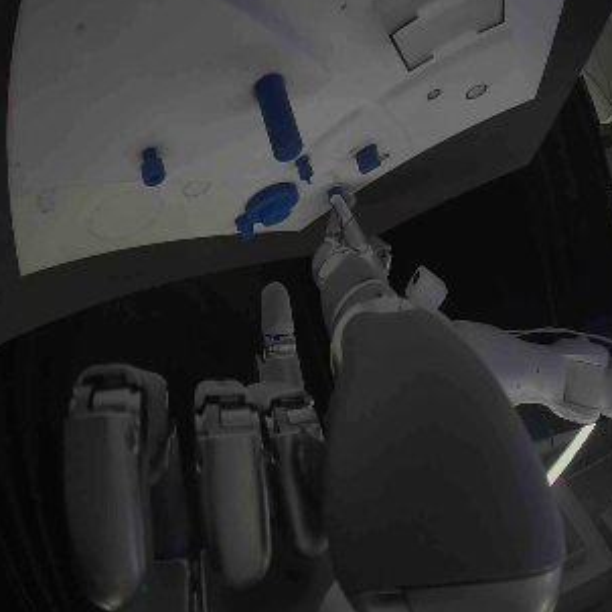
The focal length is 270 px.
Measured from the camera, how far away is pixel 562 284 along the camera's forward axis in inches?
36.48

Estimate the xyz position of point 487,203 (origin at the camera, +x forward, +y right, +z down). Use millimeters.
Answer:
(1155, 894, -447)

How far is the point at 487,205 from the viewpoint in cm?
115.7

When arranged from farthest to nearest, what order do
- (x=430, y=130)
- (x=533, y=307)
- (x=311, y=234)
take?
1. (x=533, y=307)
2. (x=311, y=234)
3. (x=430, y=130)

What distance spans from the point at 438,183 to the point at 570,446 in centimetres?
172.8

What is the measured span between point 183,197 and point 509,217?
1.426m

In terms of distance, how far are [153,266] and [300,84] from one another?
0.271m

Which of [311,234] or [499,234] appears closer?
[311,234]

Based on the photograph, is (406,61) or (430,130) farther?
(430,130)

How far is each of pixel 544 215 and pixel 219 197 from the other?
1438 mm

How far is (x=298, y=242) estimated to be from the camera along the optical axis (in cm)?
55.2

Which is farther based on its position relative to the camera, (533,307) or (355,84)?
(533,307)

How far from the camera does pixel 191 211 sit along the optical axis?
0.830 ft

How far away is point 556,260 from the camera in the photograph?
37.21 inches

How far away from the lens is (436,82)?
17.9cm

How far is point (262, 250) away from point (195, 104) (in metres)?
0.375

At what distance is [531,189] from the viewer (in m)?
1.006

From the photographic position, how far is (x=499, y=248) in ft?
3.698

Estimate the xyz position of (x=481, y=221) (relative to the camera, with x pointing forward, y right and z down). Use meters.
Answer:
(1.179, 0.869, -0.370)

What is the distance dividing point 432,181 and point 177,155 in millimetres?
466

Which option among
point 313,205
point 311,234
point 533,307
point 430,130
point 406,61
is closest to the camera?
point 406,61

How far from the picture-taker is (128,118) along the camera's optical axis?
4.32 inches

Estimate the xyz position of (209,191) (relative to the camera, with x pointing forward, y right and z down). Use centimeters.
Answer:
(23.5, -8.7, -8.4)
